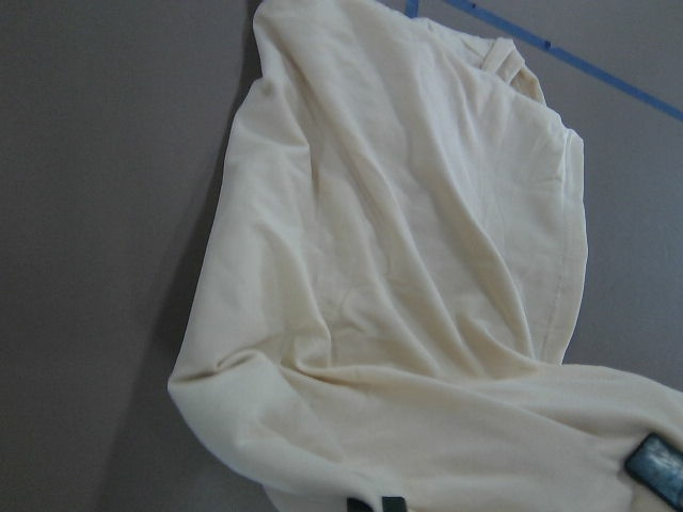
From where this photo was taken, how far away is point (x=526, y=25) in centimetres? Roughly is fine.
44
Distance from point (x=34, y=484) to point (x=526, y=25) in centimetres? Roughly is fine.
49
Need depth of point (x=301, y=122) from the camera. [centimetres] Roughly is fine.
33
